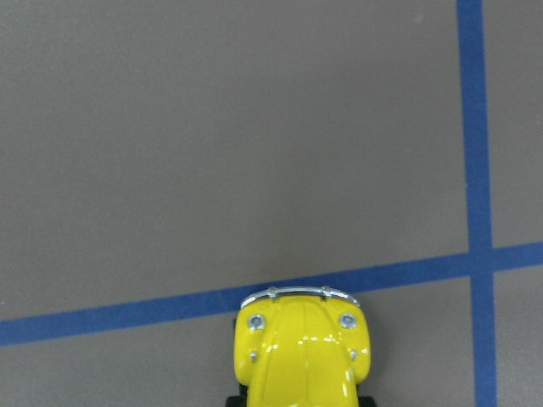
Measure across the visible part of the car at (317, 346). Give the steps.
Physical size ≈ 4.5 cm
Opposite edges: (234, 346), (369, 346)
Apparent size = 369 − 234 = 135 px
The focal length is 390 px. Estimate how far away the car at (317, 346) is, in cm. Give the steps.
Depth = focal length × physical size ÷ apparent size = 390 × 4.5 ÷ 135 = 13.0 cm
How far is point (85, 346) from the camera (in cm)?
15.3
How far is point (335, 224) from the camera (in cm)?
15.7
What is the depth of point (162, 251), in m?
0.151
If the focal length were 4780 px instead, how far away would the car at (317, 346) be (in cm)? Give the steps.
Depth = focal length × physical size ÷ apparent size = 4780 × 4.5 ÷ 135 = 159.3 cm
